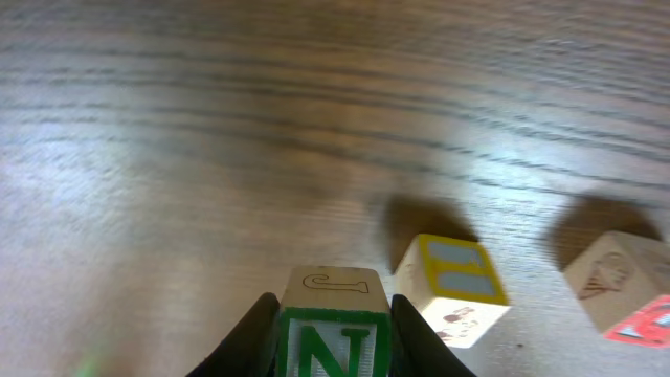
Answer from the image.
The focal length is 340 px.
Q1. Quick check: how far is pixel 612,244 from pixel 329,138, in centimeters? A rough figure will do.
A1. ~12 centimeters

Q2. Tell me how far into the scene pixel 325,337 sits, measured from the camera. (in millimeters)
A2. The depth is 74 millimeters.

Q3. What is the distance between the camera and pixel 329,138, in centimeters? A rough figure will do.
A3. That's 11 centimeters.

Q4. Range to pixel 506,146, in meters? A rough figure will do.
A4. Approximately 0.11 meters.

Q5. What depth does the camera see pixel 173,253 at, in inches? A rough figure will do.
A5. Somewhere near 6 inches.

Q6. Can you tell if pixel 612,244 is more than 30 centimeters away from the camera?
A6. No.

